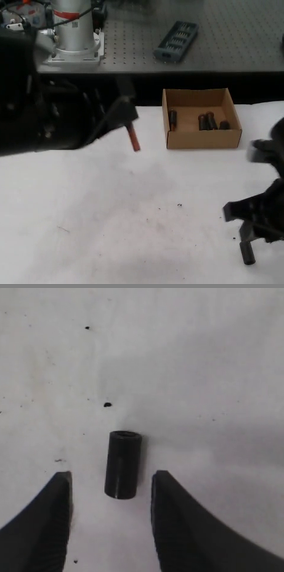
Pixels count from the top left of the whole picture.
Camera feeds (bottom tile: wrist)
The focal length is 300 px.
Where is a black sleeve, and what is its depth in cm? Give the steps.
Location: (124, 464)
Opposite edges: (119, 499), (126, 431)
Size in the image = sqrt((126 - 119)^2 + (499 - 431)^2) = 68 px
Physical size ≈ 3.7 cm
Depth = focal length * physical size / size in the image = 300 * 3.7 / 68 = 16.3 cm
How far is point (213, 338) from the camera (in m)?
0.158
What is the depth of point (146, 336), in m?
0.164
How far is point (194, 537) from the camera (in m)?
0.073
